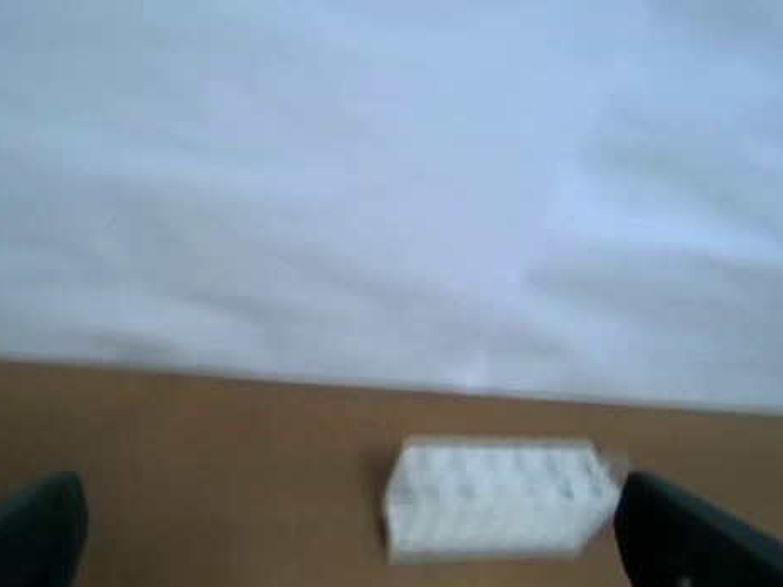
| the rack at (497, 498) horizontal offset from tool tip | right 103 millimeters |
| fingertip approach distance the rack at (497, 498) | 252 millimeters |
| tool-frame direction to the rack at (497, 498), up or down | down |
